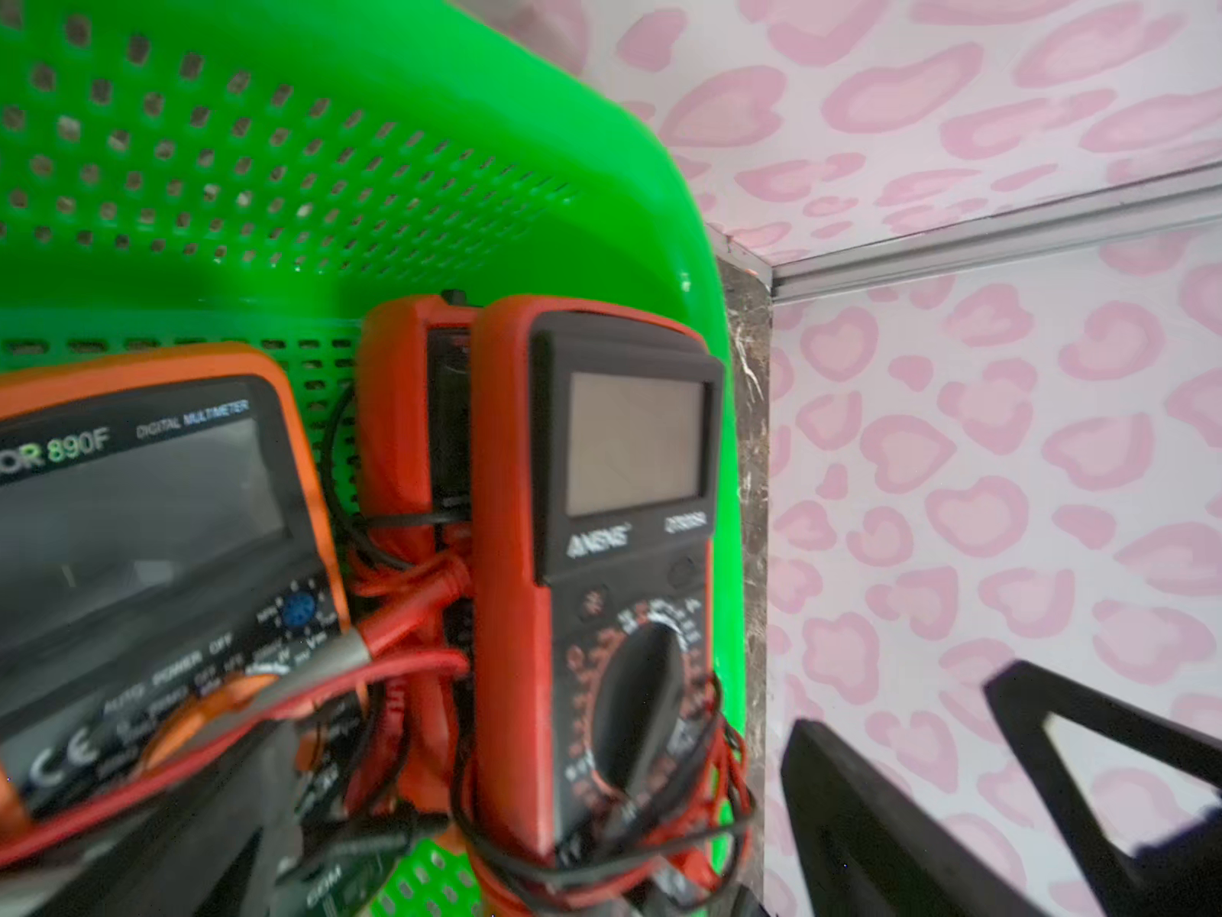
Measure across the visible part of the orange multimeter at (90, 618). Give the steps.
True size ≈ 7.2 cm
Edge pixels: (28, 371), (129, 771)
Apparent size = √((129 − 28)² + (771 − 371)²) = 413 px
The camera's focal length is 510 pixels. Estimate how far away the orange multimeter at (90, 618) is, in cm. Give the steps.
Distance from the camera = focal length × true size ÷ apparent size = 510 × 7.2 ÷ 413 = 8.9 cm
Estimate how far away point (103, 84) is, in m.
0.079
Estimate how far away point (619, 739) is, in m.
0.127
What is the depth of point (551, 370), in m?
0.110
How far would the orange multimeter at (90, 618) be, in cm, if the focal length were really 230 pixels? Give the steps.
Distance from the camera = focal length × true size ÷ apparent size = 230 × 7.2 ÷ 413 = 4.0 cm
